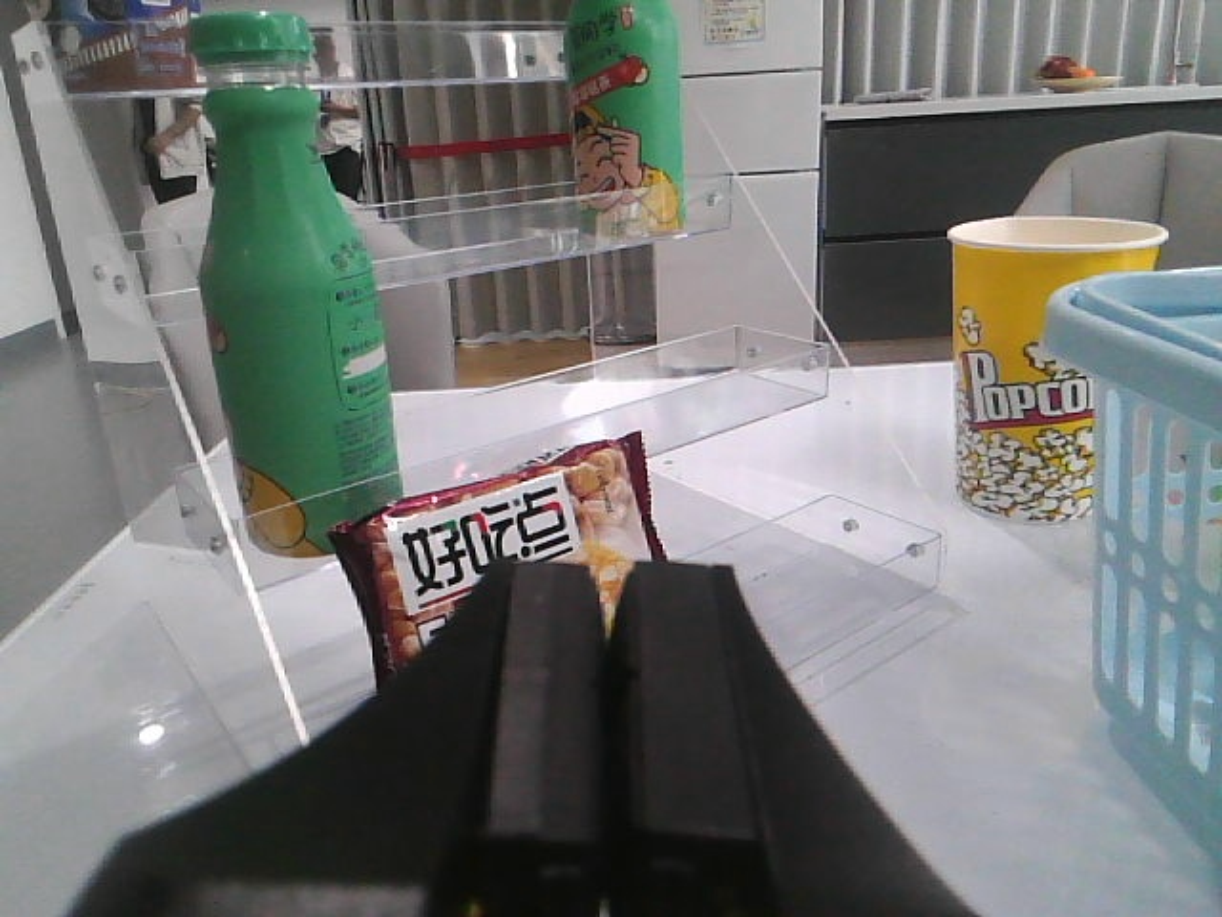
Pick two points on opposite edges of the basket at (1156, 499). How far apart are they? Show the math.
Actual size ≈ 19.7 cm
Edges: (1132, 274), (1132, 761)
Size in pixels = 761 - 274 = 487 px
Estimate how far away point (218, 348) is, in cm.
36.1
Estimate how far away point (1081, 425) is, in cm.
56.5
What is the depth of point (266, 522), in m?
0.372
